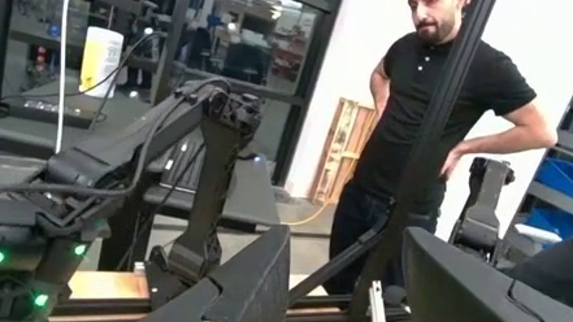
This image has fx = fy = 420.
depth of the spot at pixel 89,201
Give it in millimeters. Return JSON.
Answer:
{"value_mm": 409}
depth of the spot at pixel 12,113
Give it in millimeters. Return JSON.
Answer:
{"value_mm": 1079}
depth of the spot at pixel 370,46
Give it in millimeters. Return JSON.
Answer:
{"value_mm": 3480}
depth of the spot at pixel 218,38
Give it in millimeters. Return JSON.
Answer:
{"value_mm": 3596}
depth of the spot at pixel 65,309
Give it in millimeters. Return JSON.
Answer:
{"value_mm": 687}
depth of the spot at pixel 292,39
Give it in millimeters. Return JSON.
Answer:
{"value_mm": 3695}
